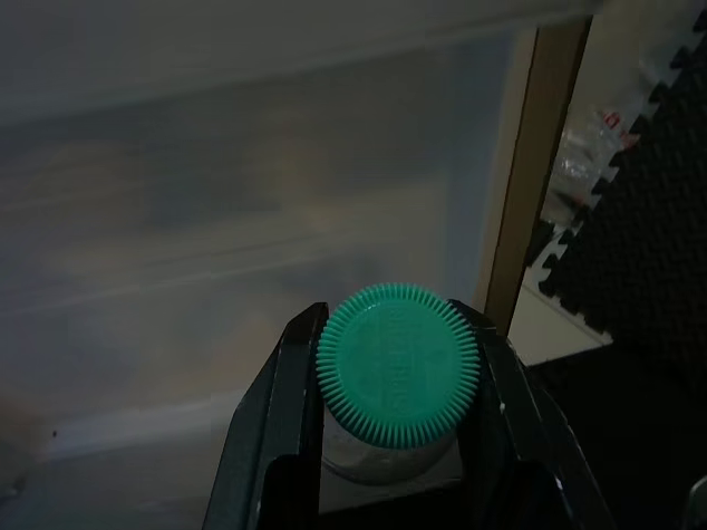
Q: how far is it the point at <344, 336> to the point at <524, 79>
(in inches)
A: 6.9
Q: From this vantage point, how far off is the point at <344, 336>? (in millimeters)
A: 80
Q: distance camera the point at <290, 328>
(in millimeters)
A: 92
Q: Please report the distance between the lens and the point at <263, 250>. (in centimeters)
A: 27.9
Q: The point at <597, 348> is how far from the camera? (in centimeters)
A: 75.5
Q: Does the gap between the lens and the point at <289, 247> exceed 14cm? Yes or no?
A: yes
